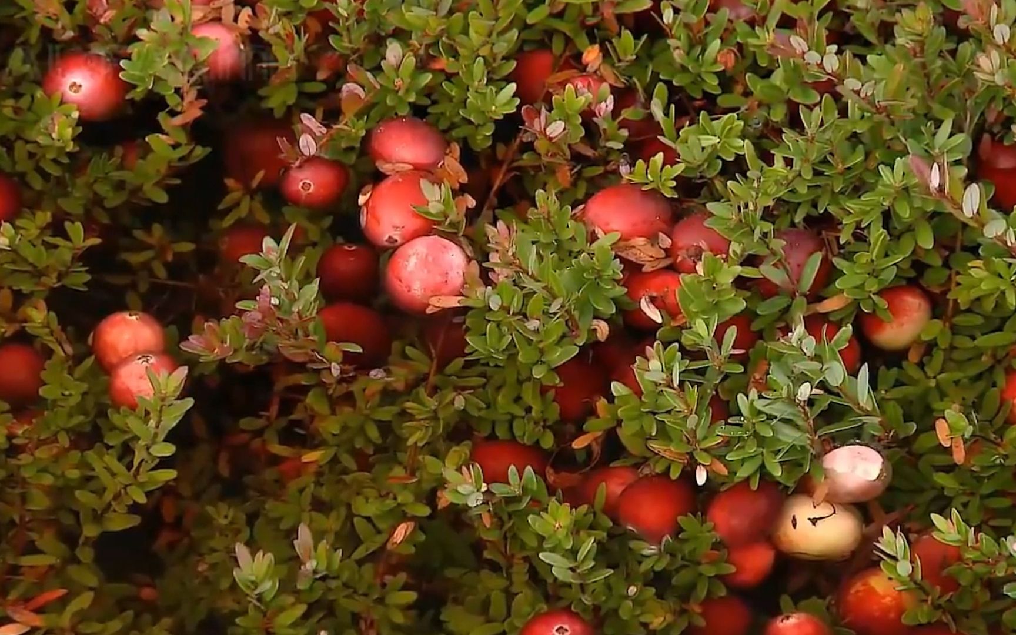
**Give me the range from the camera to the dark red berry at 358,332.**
about 32.9 cm

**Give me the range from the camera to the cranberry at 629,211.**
about 32.0 cm

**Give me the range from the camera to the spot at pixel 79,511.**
about 31.7 cm

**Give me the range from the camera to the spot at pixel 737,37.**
about 32.9 cm

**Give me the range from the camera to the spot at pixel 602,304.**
about 30.9 cm

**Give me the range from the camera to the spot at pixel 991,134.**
about 32.8 cm

